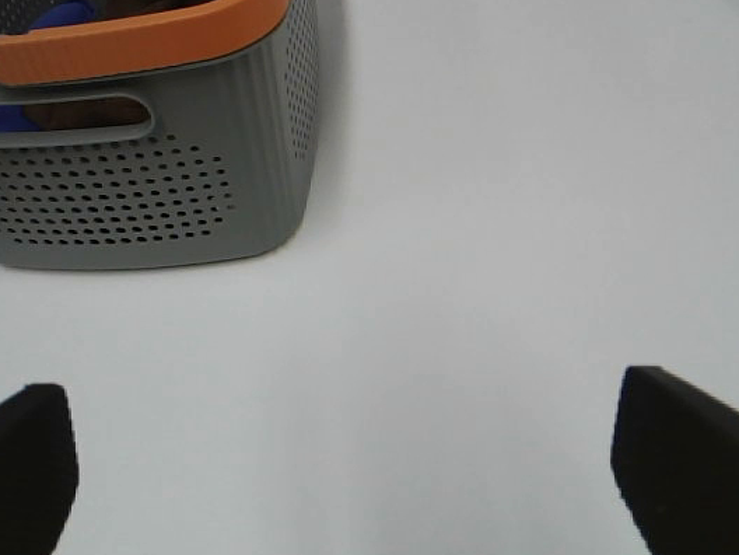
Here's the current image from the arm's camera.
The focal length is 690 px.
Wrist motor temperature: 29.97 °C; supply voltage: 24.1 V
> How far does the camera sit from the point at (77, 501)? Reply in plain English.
From the lens, the point at (77, 501) is about 374 mm away.
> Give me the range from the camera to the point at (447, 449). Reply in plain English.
In camera coordinates, the point at (447, 449) has a depth of 382 mm.
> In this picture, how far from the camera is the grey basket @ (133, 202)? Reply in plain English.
From the viewpoint of this photo, the grey basket @ (133, 202) is 405 mm away.
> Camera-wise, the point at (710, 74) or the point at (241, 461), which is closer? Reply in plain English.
Comparing how far the point at (710, 74) and the point at (241, 461) are from the camera, the nearer is the point at (241, 461).
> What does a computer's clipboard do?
It temporarily holds something you have copied or cut so that you can paste it elsewhere.
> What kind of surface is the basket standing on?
A plain, pale, smooth surface
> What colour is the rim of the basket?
The rim of the basket is orange.
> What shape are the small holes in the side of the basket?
Small ovals
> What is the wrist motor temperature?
29.97 °C
